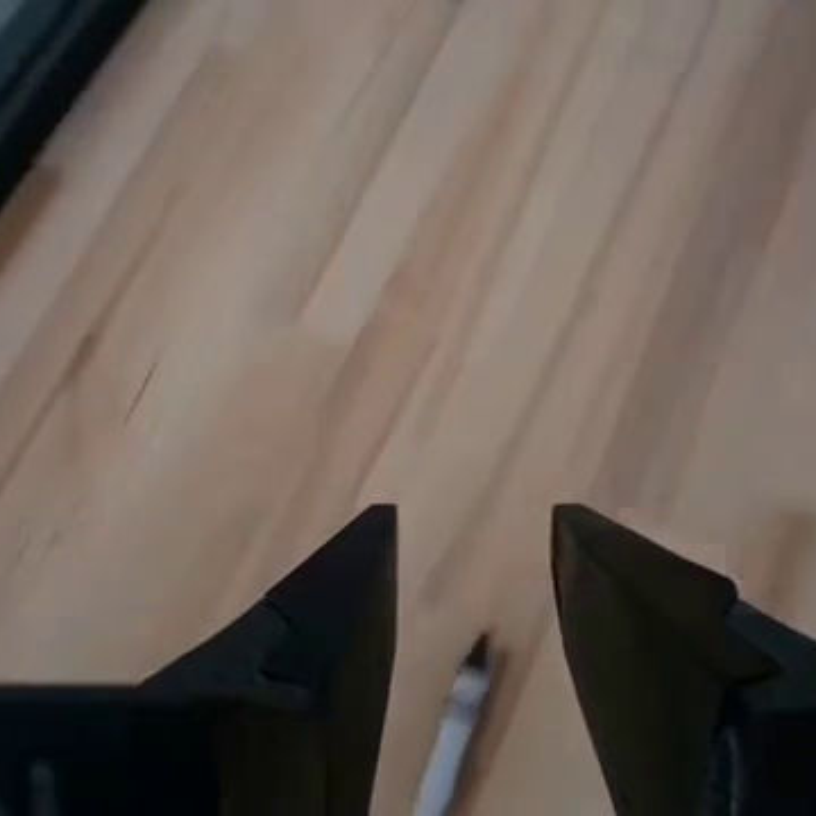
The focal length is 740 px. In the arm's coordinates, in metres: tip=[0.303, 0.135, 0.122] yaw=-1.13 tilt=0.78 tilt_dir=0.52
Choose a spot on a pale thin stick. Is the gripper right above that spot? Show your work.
Pale thin stick: pixel (456, 724)
Where the gripper would land: (491, 645)
Error right in the picture: about -0.012 m
Error up in the picture: about -0.022 m
Picture right, in the arm's axes = (cos(yaw), sin(yaw)) = (cos(-1.13), sin(-1.13)) = (0.427, -0.904)
Picture up, in the arm's axes = (-sin(yaw), cos(yaw)) = (0.904, 0.427)
Move = error right * picture right + error up * picture up = -0.012 * (0.427, -0.904) + (-0.022) * (0.904, 0.427) = (-0.025, 0.001) m
Goal = tip + move = (0.303, 0.135) + (-0.025, 0.001) = (0.278, 0.136) m
Distance to move = sqrt((-0.025)^2 + 0.001^2) = 0.025 m
Lined up (within 0.02 m)? 0.025 >= 0.02, so no
